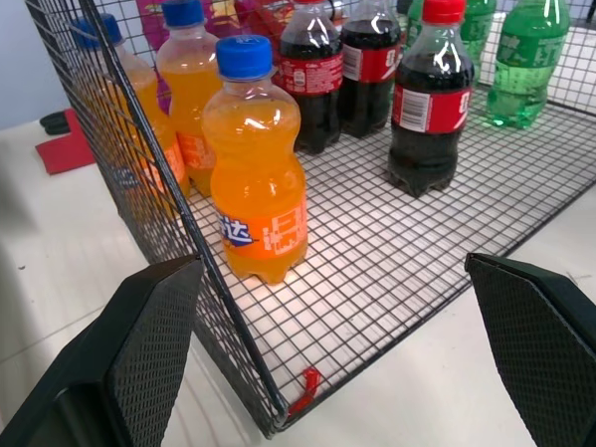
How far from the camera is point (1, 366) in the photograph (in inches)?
9.22

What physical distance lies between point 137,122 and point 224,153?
90 millimetres

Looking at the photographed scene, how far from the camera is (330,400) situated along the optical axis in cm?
20.5

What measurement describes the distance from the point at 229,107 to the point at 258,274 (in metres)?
0.11

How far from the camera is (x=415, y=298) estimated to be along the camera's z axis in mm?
255

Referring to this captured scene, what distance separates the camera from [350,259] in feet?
0.95

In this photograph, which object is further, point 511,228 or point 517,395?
point 511,228

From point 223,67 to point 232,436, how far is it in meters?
0.18

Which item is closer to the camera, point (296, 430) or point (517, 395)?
point (517, 395)

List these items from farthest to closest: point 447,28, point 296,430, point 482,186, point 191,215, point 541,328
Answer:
1. point 482,186
2. point 447,28
3. point 296,430
4. point 191,215
5. point 541,328

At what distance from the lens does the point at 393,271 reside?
0.903 ft

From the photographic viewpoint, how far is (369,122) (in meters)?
0.41

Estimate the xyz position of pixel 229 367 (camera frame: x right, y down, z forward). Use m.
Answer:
(-0.038, 0.081, 0.218)

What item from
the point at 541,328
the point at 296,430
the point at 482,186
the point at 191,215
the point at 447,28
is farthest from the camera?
the point at 482,186

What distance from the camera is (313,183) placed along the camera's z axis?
14.34 inches

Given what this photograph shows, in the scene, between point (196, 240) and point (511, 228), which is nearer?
point (196, 240)

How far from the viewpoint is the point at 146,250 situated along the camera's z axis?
0.947 feet

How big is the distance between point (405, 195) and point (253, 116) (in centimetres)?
18.4

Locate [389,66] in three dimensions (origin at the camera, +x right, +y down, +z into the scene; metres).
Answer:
(0.087, -0.149, 0.370)

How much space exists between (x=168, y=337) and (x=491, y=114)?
1.472ft

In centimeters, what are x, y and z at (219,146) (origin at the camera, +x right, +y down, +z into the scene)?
(-4.2, -4.1, 21.1)

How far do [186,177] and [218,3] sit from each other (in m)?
0.24

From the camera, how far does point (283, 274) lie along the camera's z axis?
0.873ft
